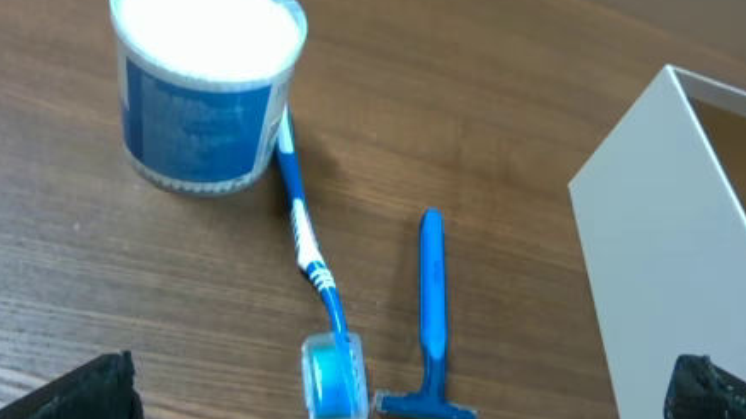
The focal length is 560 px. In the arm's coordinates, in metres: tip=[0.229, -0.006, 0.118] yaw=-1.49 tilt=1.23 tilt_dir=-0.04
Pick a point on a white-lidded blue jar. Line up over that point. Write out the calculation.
White-lidded blue jar: pixel (208, 22)
Spot straight below the gripper: below the picture
Error right in the picture ≈ -0.069 m
Error up in the picture ≈ 0.168 m
Picture right, in the arm's axes = (cos(yaw), sin(yaw)) = (cos(-1.49), sin(-1.49)) = (0.081, -0.997)
Picture up, in the arm's axes = (-sin(yaw), cos(yaw)) = (0.997, 0.081)
Move = error right × picture right + error up × picture up = -0.069 × (0.081, -0.997) + 0.168 × (0.997, 0.081) = (0.162, 0.082) m
New position = tip + move = (0.229, -0.006) + (0.162, 0.082) = (0.391, 0.076) m
Distance to move = √(0.162² + 0.082²) = 0.182 m
Lined up before moving (within 0.02 m)? 0.182 ≥ 0.02, so no
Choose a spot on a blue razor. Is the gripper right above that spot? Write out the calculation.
Blue razor: pixel (424, 407)
Spot straight below the gripper: below the picture
Error right in the picture ≈ 0.053 m
Error up in the picture ≈ 0.049 m
Picture right, in the arm's axes = (cos(yaw), sin(yaw)) = (cos(-1.49), sin(-1.49)) = (0.081, -0.997)
Picture up, in the arm's axes = (-sin(yaw), cos(yaw)) = (0.997, 0.081)
Move = error right × picture right + error up × picture up = 0.053 × (0.081, -0.997) + 0.049 × (0.997, 0.081) = (0.053, -0.049) m
New position = tip + move = (0.229, -0.006) + (0.053, -0.049) = (0.282, -0.055) m
Distance to move = √(0.053² + (-0.049)²) = 0.072 m
Lined up (within 0.02 m)? 0.072 ≥ 0.02, so no
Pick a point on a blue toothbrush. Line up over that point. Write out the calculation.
Blue toothbrush: pixel (332, 365)
Spot straight below the gripper: below the picture
Error right in the picture ≈ 0.013 m
Error up in the picture ≈ 0.060 m
Picture right, in the arm's axes = (cos(yaw), sin(yaw)) = (cos(-1.49), sin(-1.49)) = (0.081, -0.997)
Picture up, in the arm's axes = (-sin(yaw), cos(yaw)) = (0.997, 0.081)
Move = error right × picture right + error up × picture up = 0.013 × (0.081, -0.997) + 0.060 × (0.997, 0.081) = (0.061, -0.008) m
New position = tip + move = (0.229, -0.006) + (0.061, -0.008) = (0.290, -0.014) m
Distance to move = √(0.061² + (-0.008)²) = 0.062 m
Lined up before moving (within 0.02 m)? 0.062 ≥ 0.02, so no
